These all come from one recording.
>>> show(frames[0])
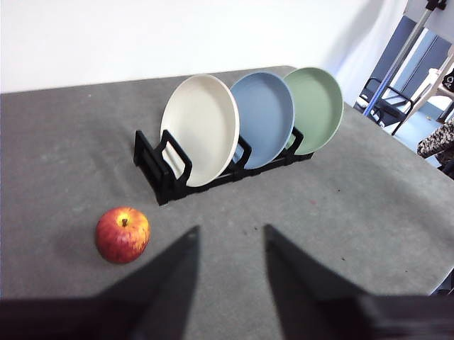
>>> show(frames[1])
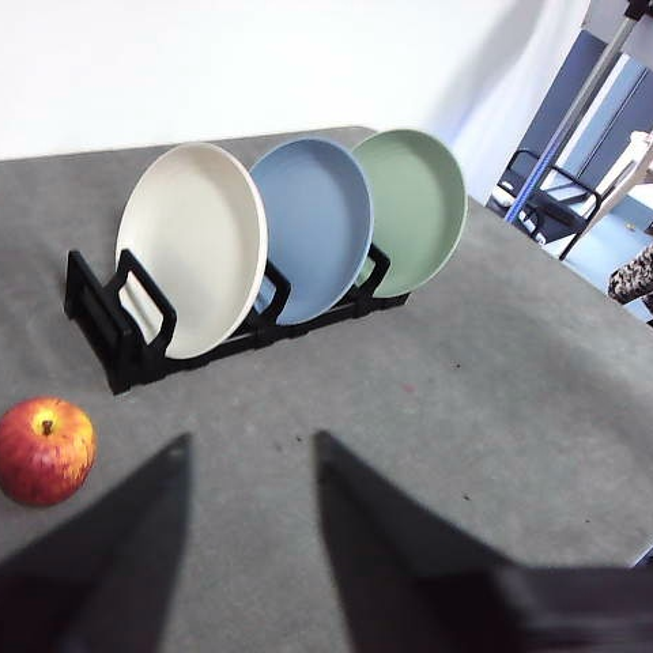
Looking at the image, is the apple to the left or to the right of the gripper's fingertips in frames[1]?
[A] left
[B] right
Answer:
[A]
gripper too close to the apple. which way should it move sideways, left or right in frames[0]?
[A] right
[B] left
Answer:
[A]
